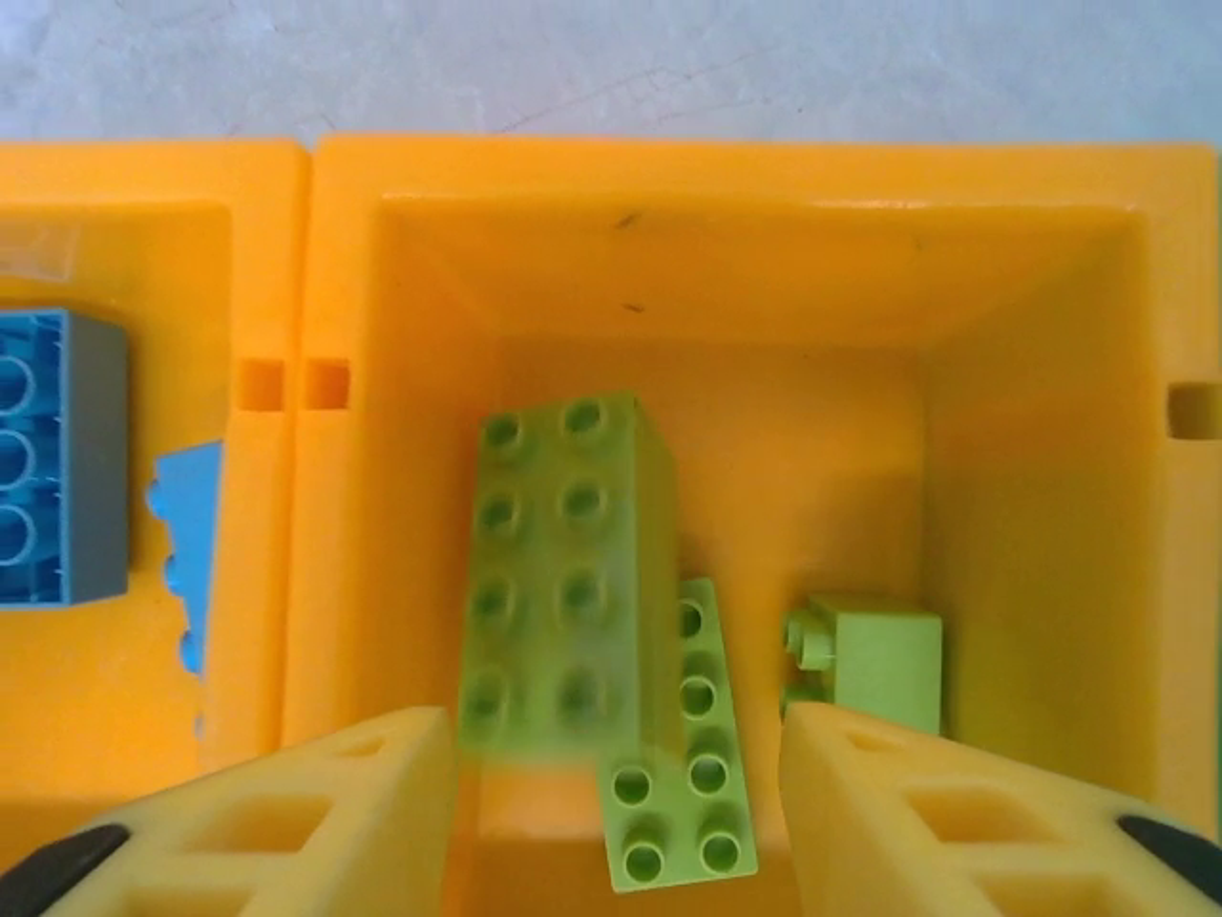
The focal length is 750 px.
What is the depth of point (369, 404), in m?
0.101
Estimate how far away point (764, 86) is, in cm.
17.6
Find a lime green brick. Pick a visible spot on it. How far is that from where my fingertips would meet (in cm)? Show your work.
Where the fingertips would meet: at (614, 744), depth ≈ 9.3 cm
Lime green brick: at (569, 648), depth ≈ 12.7 cm
Ahead = object depth − fingertip depth = 12.7 − 9.3 = 3.4 cm
Right of the fingertips ≈ -0.7 cm
Down from the fingertips ≈ -0.3 cm
Total distance = √(ahead² + right² + down²) = √(3.4² + (-0.7)² + (-0.3)²) = 3.5 cm
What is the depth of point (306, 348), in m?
0.099
